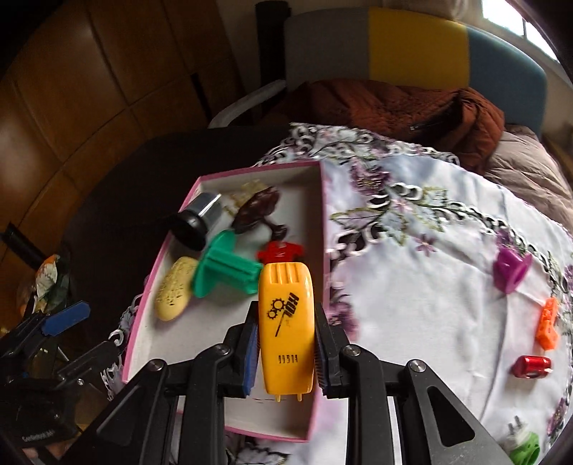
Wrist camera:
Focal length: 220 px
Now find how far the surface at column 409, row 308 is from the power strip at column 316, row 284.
I can't answer that: there isn't a power strip in the photo.

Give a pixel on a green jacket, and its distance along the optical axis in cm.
I don't see the green jacket anywhere in the frame.

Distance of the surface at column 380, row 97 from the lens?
The z-distance from the camera to the surface at column 380, row 97 is 50.5 cm.

